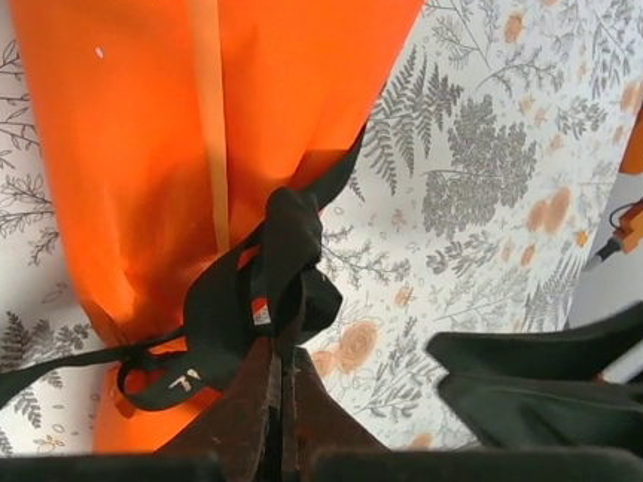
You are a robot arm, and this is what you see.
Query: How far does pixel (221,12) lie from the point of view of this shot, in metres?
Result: It's roughly 0.210 m from the lens.
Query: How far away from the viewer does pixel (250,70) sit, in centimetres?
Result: 22.0 cm.
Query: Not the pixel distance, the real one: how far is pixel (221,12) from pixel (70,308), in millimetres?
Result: Around 141 mm, point to point.
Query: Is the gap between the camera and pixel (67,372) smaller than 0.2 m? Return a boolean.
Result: False
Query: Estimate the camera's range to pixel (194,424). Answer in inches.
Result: I'd say 3.5 in.
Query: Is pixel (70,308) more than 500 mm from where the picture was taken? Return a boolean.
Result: False
